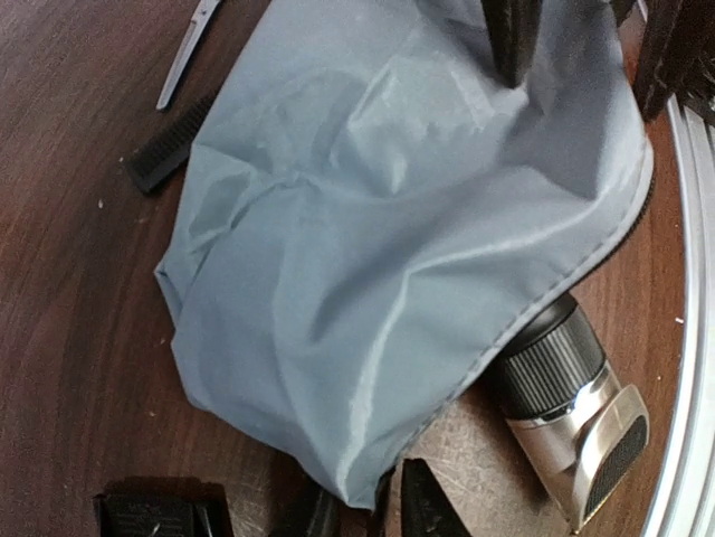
In standard image coordinates, is the x value of the black block at [151, 512] less than half the image width?
yes
After an up-down flip of the picture, where would the black block at [151, 512] sit relative to the trimmer at [570, 407]: right or left?
left
If the gripper's shell got scuffed by the trimmer at [570, 407], which side, left or right in the camera's view, would the scuff most likely be on?
right
Sweeping your gaze down the frame from its upper edge, which would you notice first, the black block at [151, 512] or the trimmer at [570, 407]?
the trimmer
With y measured upward from the image's bottom edge, is the y of the black block at [151, 512] greater than the y of the trimmer at [570, 407]?
no
